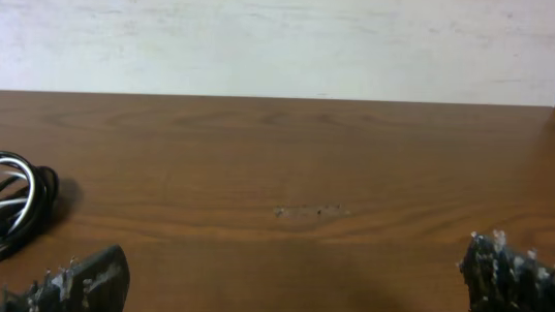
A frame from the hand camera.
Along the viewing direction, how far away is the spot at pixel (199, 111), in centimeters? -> The spot at pixel (199, 111) sits about 55.6 cm away.
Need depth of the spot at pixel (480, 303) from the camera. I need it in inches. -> Estimated at 3.4 in.
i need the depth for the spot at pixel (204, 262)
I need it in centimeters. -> The depth is 30.0 cm.
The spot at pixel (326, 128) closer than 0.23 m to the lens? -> no
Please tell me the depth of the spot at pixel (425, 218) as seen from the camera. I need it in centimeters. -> The depth is 36.0 cm.
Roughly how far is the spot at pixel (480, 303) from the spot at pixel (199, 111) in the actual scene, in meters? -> About 0.516 m.
